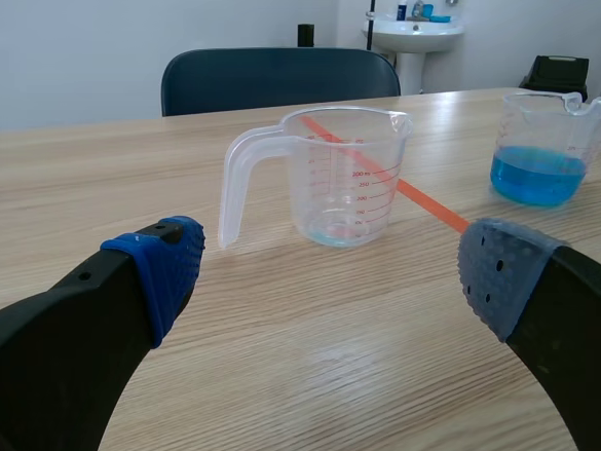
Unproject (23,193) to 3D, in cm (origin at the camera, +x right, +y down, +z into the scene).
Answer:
(-26.3, -3.0, 37.7)

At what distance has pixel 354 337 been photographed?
9.14 inches

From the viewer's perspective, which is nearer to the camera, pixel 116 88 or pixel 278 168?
pixel 278 168

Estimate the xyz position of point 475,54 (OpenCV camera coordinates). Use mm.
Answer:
(1017, -994, 2395)

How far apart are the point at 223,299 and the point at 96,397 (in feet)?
0.572

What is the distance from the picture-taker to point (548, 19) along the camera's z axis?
229.2 cm

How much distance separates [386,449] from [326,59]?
0.719m

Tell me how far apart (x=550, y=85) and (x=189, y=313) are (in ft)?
9.030

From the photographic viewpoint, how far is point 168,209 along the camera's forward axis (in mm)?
359

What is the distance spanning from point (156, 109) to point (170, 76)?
52.60 inches

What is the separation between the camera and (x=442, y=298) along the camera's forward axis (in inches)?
10.42

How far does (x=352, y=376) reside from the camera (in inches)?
8.19

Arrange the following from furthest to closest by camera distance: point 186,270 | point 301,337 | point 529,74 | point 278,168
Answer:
point 529,74 → point 278,168 → point 301,337 → point 186,270

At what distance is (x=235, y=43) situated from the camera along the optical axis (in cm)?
195.6

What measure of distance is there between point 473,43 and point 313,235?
98.88 inches

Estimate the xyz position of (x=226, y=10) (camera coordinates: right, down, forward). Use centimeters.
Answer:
(-34.2, -99.0, 188.3)

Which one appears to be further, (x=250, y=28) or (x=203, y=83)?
(x=250, y=28)

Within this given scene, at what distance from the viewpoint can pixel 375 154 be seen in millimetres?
259

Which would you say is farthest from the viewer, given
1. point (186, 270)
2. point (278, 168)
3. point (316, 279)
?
point (278, 168)

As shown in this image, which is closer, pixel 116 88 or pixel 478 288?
pixel 478 288

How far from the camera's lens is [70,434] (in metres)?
0.075

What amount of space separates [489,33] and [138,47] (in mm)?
1892

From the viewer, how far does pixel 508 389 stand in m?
0.204
